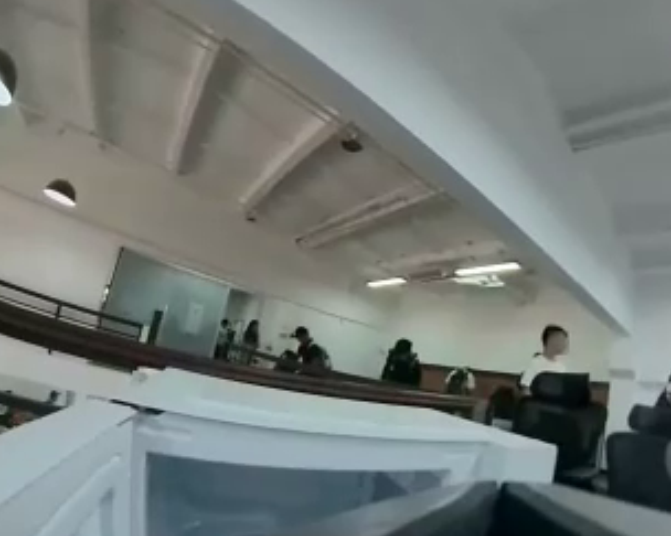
Query: How far is the surface at (409, 102) from me, looking through this camera? Use cm.
Result: 152 cm
Query: Which is nearest the camera out of the surface at (329, 155) and the microwave at (221, 484)?
Result: the microwave at (221, 484)
Query: what is distance of the surface at (658, 223) to the camera
Use cm.
Result: 275 cm
Query: How far does the camera sit from the surface at (621, 190)? Use cm.
Result: 269 cm
Query: I want to know how far the surface at (588, 276) is from the camera. Use cm.
Result: 246 cm
Query: Find the distance between the surface at (391, 301) and the camera. Use cm.
Result: 630 cm
Query: what is distance of the surface at (550, 239) to the camera
Use cm.
Result: 212 cm
